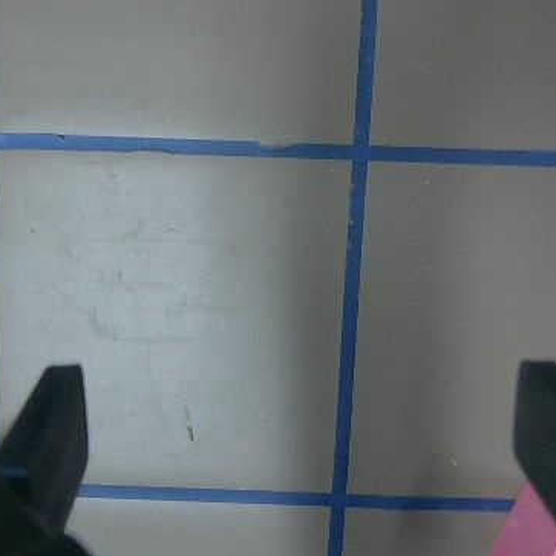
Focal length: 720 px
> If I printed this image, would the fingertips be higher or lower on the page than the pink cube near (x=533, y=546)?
higher
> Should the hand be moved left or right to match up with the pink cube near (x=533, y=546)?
right
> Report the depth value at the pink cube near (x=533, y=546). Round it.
45 cm
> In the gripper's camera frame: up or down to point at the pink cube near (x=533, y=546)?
down
